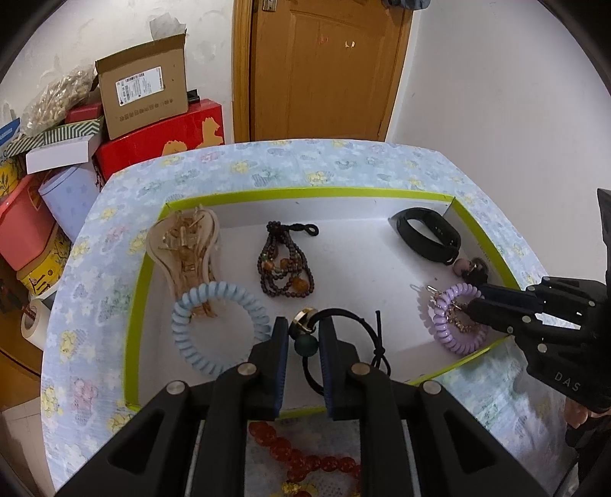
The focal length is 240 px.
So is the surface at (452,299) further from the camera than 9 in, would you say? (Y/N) N
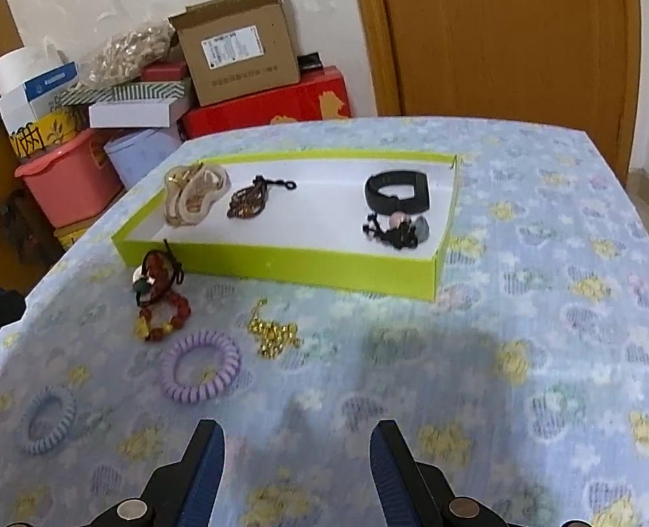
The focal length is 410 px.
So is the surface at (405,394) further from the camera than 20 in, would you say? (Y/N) N
